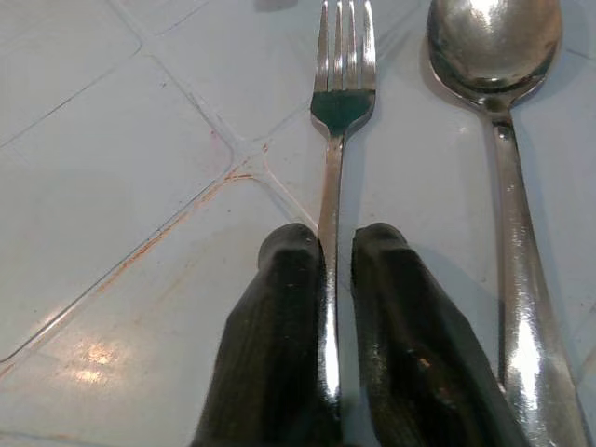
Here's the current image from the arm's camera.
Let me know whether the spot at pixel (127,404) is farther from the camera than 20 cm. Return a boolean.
false

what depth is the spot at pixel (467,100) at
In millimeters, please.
Looks like 121 mm.

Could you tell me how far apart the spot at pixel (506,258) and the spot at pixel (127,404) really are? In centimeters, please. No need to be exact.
Just about 10 cm.

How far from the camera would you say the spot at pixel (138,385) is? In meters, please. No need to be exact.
0.10 m or so.

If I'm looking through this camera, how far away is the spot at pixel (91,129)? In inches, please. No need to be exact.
About 6 in.

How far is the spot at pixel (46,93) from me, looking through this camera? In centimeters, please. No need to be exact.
17 cm or so.

